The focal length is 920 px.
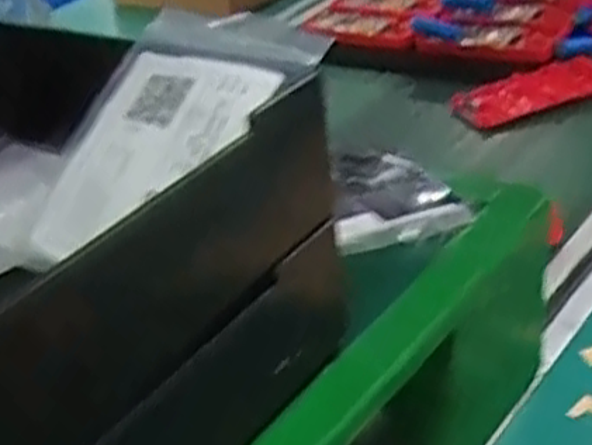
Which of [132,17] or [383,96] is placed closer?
[383,96]

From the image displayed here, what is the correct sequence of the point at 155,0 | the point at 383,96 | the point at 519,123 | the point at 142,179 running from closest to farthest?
the point at 142,179
the point at 519,123
the point at 383,96
the point at 155,0

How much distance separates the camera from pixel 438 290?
1.277 feet

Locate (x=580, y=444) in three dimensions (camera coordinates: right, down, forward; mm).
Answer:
(135, 105, 438)

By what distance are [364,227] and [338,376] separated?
90 mm

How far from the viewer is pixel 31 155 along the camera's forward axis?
1.164ft

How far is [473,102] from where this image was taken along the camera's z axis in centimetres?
76.5

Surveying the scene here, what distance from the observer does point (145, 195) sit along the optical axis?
11.28 inches

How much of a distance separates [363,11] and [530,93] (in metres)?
0.257

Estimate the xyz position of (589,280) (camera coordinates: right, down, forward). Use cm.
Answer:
(17.0, 3.4, 54.1)

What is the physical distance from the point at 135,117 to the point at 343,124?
0.559 m

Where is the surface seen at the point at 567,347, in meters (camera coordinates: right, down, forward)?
(0.143, 0.066, 0.490)

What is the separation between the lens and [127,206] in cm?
28.8

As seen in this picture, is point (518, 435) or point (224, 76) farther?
point (518, 435)

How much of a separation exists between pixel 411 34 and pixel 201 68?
59.9 cm

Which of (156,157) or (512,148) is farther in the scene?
(512,148)

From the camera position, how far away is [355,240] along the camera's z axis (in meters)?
0.413

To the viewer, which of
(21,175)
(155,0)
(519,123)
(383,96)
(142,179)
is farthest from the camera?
(155,0)

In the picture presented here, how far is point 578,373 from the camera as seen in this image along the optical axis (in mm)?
480

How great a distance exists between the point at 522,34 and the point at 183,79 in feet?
1.967

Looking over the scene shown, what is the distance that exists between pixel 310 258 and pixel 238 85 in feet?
0.227

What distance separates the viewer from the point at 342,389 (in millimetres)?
348

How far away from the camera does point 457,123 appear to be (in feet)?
2.505
